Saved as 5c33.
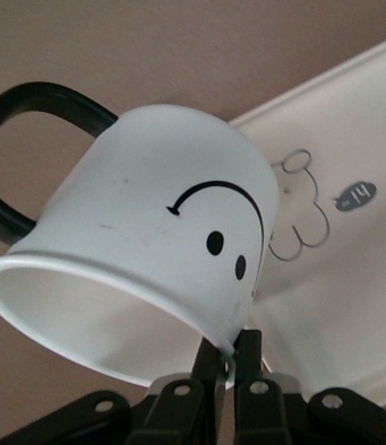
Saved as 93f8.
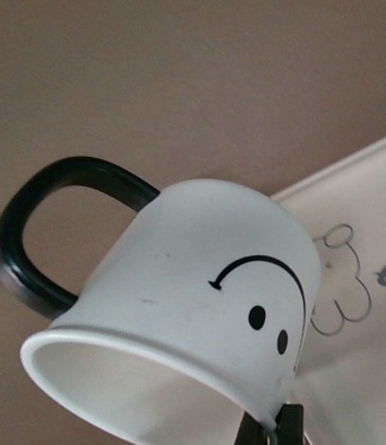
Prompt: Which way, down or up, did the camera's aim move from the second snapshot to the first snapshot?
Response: down

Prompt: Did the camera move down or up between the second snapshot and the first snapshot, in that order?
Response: down

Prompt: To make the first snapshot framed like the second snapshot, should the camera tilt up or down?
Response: up

